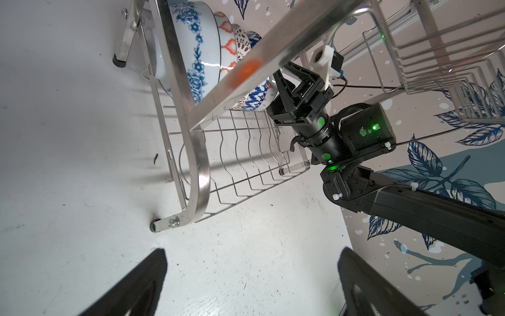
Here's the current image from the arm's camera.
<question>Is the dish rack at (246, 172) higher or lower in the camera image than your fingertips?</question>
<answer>higher</answer>
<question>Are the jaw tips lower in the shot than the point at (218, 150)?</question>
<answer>yes</answer>
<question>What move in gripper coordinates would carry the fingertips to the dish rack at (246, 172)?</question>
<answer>left: 0.3 inches, down: 4.4 inches, forward: 10.0 inches</answer>
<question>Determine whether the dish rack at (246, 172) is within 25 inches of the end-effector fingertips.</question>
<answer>yes</answer>
